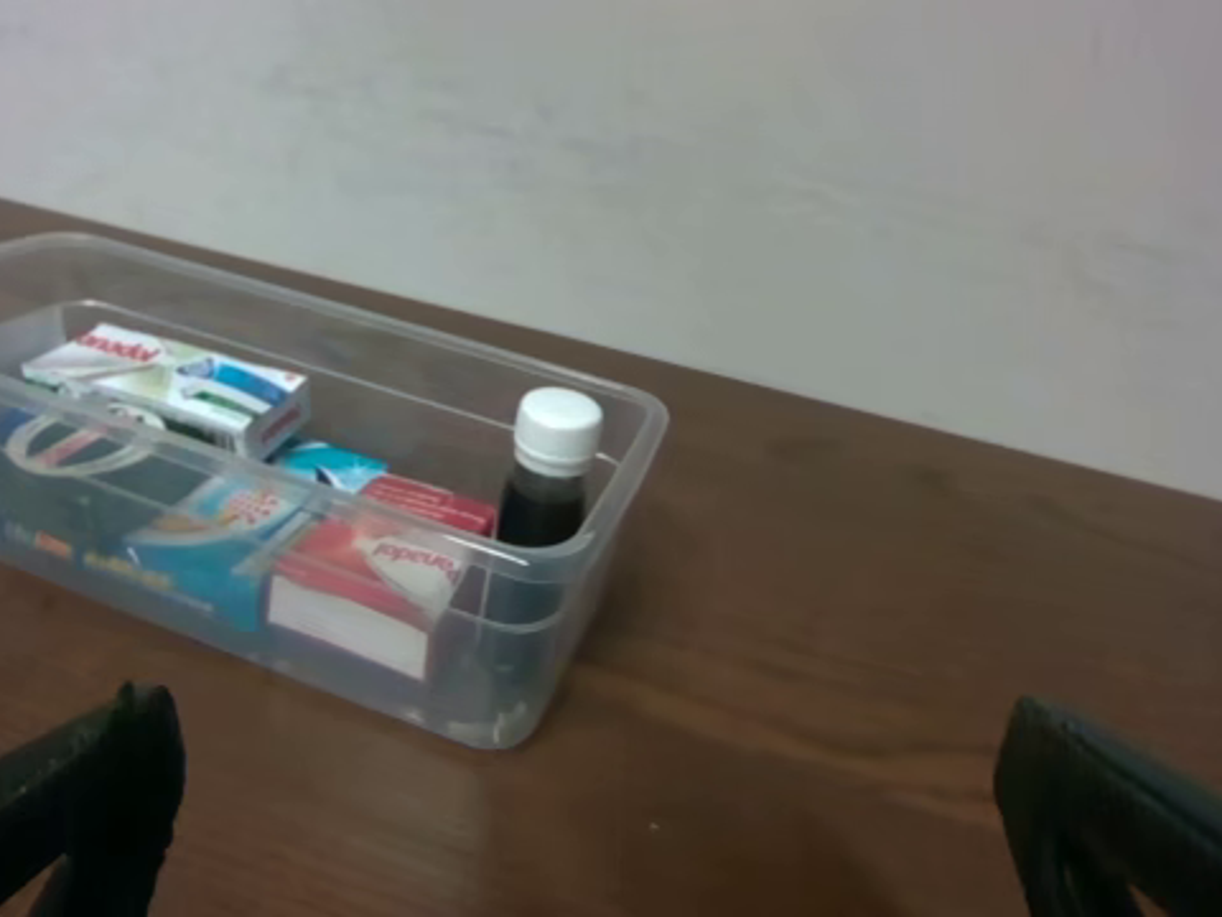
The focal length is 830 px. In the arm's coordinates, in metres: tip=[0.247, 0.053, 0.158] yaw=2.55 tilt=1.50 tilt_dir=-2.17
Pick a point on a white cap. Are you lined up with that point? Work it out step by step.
White cap: at (558, 411)
Where the gripper would land if lowered vertically: below the picture
Error right in the picture ≈ -0.007 m
Error up in the picture ≈ 0.190 m
Picture right, in the arm's axes = (cos(yaw), sin(yaw)) = (cos(2.55), sin(2.55)) = (-0.830, 0.558)
Picture up, in the arm's axes = (-sin(yaw), cos(yaw)) = (-0.558, -0.830)
Move = error right × picture right + error up × picture up = -0.007 × (-0.830, 0.558) + 0.190 × (-0.558, -0.830) = (-0.100, -0.162) m
Target = tip + move = (0.247, 0.053) + (-0.100, -0.162) = (0.147, -0.109) m
Length of the move = √((-0.100)² + (-0.162)²) = 0.190 m
Lined up (within 0.02 m)? 0.190 ≥ 0.02, so no
